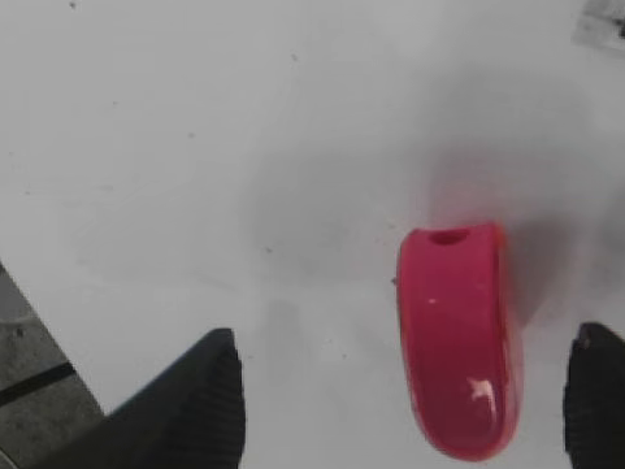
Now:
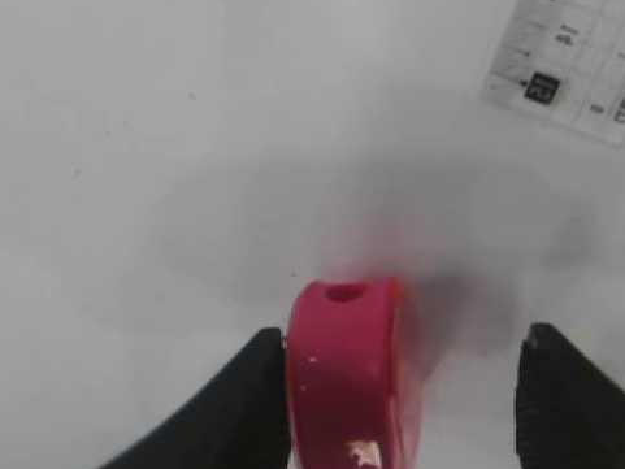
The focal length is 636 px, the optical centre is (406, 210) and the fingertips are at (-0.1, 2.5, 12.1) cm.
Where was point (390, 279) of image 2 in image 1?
[489, 224]
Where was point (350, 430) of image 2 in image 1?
[462, 370]
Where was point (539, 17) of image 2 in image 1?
out of view
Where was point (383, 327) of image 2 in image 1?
[489, 268]
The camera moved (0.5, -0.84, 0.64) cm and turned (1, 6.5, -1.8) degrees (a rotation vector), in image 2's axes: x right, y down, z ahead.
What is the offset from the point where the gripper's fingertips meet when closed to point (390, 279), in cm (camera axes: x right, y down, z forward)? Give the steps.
Same point in image 1: (489, 224)
Lens distortion: small
Corrected for the turn = (489, 224) rotated by (-1, -6.5, 1.8) degrees = (416, 236)
Disparity in y = 236 - 279 = -43 px
Pixels from centre = 236 - 210 = 26 px
Depth = (focal length * move down - pixels from centre * move ahead) / disparity = (636 * (-0.84) - 26 * 0.64) / (-43) = (-534.24 - 16.64) / (-43) = -550.88 / (-43) = 12.8 cm
Right of the camera = (x - centre x) * depth / focal length = (390 - 406) * 12.8 / 636 = -0.3 cm
Down from the camera = (y - centre y) * depth / focal length = (279 - 210) * 12.8 / 636 = 1.4 cm
From the fingertips = (right, down, depth) - fingertips = (-0.3, 1.4, 12.8) - (-0.1, 2.5, 12.1) = (-0.2, -1.1, 0.7) cm
Between the fingers? maybe
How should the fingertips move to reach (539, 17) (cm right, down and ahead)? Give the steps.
Same point in image 1: out of view, so can't triangulate
Depth ~ 11.2 cm
Right of the camera = (x - centre x) * depth / focal length = (539 - 406) * 11.2 / 636 = 2.3 cm
Down from the camera = (y - centre y) * depth / focal length = (17 - 210) * 11.2 / 636 = -3.4 cm
From the fingertips = (right, down, depth) - fingertips = (2.3, -3.4, 11.2) - (-0.1, 2.5, 12.1) = (2.4, -5.9, -0.9) cm
Between the fingers? no
